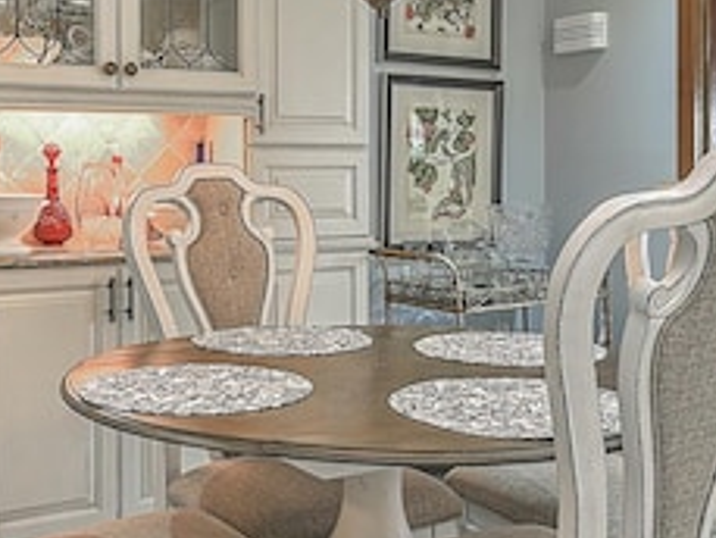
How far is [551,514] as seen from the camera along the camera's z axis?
2.19 metres

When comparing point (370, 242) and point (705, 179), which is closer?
point (705, 179)

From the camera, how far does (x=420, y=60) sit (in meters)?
4.05

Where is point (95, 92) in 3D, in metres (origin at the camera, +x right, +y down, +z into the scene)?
(-0.77, -0.52, 2.97)

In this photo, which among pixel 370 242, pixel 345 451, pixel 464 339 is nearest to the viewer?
pixel 345 451

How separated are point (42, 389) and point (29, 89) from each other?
2.79ft

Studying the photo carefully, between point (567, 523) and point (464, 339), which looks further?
point (464, 339)

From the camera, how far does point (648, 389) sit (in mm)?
1262

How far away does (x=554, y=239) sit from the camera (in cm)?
443

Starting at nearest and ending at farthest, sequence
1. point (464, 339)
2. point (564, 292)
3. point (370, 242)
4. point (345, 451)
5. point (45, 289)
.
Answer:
1. point (564, 292)
2. point (345, 451)
3. point (464, 339)
4. point (45, 289)
5. point (370, 242)

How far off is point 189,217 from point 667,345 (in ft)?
5.10

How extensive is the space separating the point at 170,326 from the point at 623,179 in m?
2.19

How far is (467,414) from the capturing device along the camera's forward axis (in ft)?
5.34

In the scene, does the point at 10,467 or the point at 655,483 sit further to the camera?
the point at 10,467

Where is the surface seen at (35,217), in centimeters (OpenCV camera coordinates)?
(-99, -16, 314)

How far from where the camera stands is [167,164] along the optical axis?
347 cm

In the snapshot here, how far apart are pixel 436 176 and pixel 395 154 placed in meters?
0.22

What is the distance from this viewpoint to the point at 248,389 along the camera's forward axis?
1806 mm

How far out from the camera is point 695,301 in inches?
49.6

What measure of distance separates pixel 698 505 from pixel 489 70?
10.1 ft

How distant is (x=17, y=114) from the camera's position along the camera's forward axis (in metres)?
3.19

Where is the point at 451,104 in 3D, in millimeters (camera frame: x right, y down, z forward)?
(376, -670, 4163)

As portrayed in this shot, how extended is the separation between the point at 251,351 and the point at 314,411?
1.77ft
